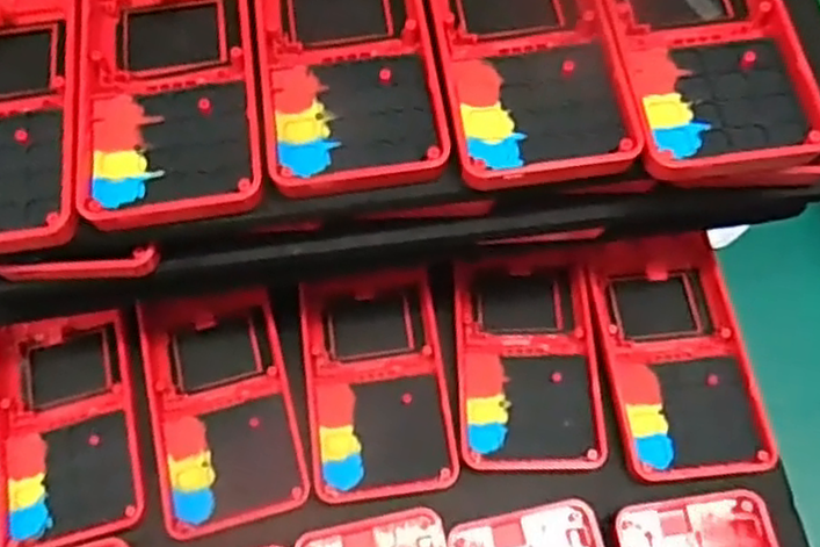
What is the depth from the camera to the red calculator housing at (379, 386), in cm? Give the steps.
Opposite edges: (358, 276), (390, 497)
Real size across the view ~ 10.2 cm
Size in the image = sqrt((390 - 358)**2 + (497 - 276)**2) = 223 px
Focal length ~ 800 px
Distance from the camera = focal length * real size / size in the image = 800 * 10.2 / 223 = 36.6 cm
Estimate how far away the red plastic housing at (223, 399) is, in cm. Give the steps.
Opposite edges: (204, 296), (237, 526)
Real size across the view ~ 10.6 cm
Size in the image = sqrt((237 - 204)**2 + (526 - 296)**2) = 232 px
Distance from the camera = focal length * real size / size in the image = 800 * 10.6 / 232 = 36.6 cm
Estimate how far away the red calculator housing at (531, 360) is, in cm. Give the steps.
Opposite edges: (528, 254), (545, 471)
Real size across the view ~ 9.9 cm
Size in the image = sqrt((545 - 528)**2 + (471 - 254)**2) = 218 px
Distance from the camera = focal length * real size / size in the image = 800 * 9.9 / 218 = 36.3 cm
